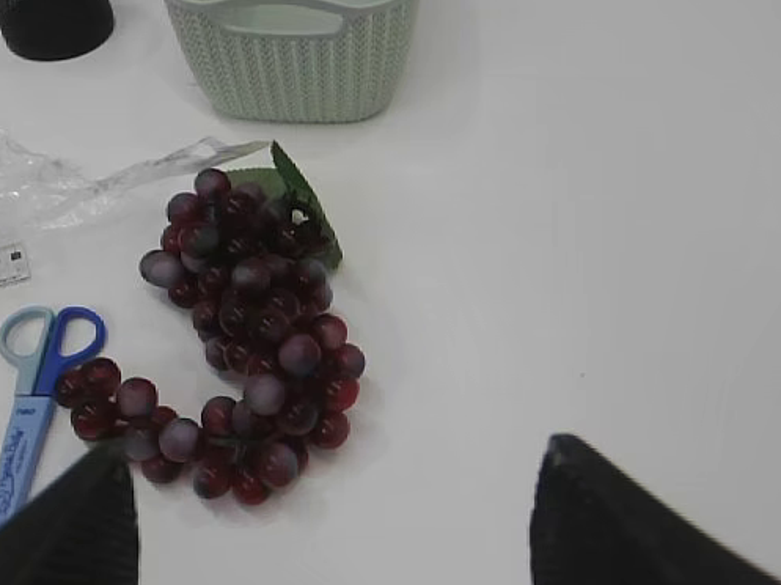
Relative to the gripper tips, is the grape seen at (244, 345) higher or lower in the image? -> In the image, the grape seen at (244, 345) appears higher than the gripper tips.
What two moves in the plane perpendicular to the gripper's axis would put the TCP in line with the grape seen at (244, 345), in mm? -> Move the gripper 36 millimeters left and 92 millimeters down.
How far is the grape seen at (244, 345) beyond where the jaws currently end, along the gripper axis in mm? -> 212 millimeters ahead.
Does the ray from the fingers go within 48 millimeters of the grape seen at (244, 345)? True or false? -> False
